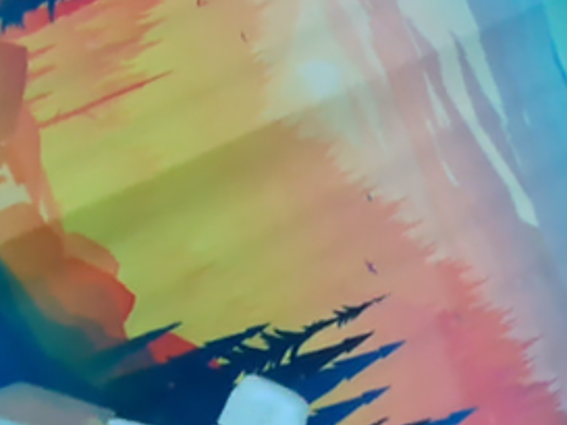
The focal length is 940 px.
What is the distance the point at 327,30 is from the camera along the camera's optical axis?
0.474 metres

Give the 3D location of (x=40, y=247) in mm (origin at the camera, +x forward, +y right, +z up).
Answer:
(456, -118, -17)

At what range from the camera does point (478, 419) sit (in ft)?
1.541

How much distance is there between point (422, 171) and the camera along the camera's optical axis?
0.475 metres

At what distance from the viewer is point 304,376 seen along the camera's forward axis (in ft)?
1.524

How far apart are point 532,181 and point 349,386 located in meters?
0.140

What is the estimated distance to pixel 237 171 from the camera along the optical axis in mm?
466

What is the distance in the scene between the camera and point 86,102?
462 millimetres

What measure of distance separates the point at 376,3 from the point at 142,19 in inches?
4.68

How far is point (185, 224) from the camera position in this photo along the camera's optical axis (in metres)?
0.463

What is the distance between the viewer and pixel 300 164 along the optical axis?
0.469 m

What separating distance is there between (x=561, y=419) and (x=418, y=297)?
95mm

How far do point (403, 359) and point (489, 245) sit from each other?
7.2 cm

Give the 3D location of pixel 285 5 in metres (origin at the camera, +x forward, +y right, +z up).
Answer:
(0.473, 0.001, 0.105)

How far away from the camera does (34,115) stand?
18.09 inches

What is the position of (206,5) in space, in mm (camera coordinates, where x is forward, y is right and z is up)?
(470, -38, 104)

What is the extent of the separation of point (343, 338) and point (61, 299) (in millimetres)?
140
